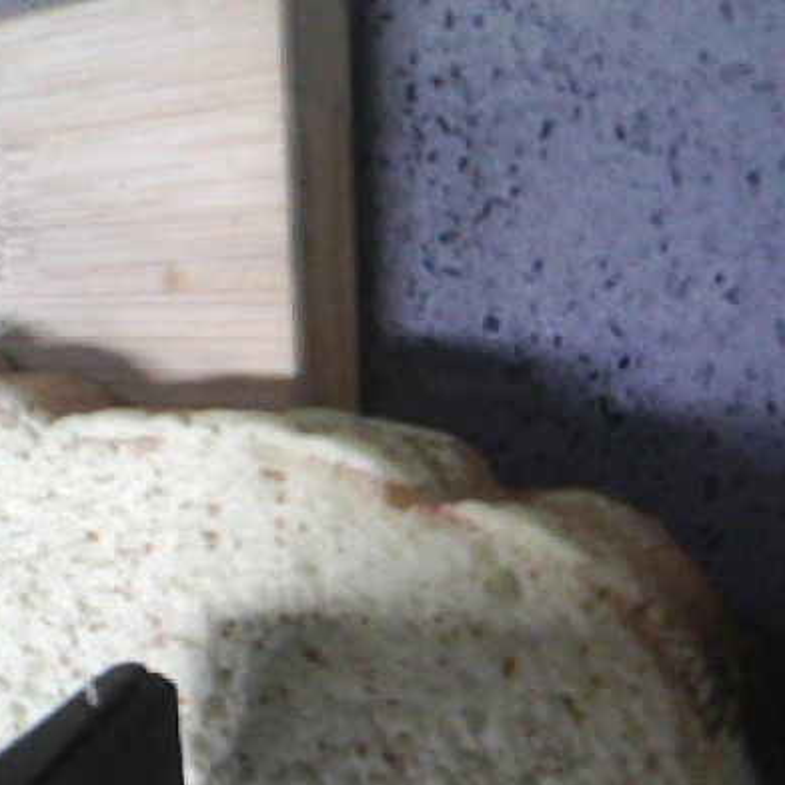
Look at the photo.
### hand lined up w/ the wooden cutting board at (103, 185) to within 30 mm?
no

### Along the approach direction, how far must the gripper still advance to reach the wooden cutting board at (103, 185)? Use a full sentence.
For the fingertips to be even with the wooden cutting board at (103, 185), the arm must advance 6.1 cm.

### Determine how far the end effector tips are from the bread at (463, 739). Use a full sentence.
Right now, the bread at (463, 739) is 0.3 cm from the gripper tips.

